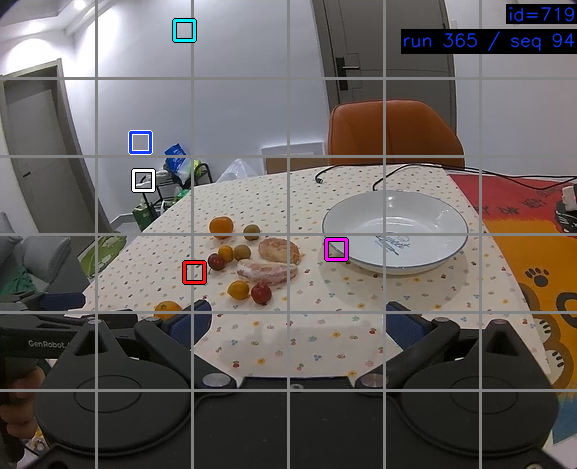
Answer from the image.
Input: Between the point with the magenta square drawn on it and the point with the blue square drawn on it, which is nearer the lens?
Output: The point with the magenta square drawn on it
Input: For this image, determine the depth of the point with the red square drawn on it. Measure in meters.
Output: Approximately 0.39 metres
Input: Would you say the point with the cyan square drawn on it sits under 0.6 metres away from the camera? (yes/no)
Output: No
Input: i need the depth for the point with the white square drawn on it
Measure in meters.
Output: Approximately 2.01 metres
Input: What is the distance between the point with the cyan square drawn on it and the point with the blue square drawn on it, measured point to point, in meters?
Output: Approximately 1.07 metres
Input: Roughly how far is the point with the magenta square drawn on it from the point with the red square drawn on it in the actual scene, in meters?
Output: Approximately 0.22 metres
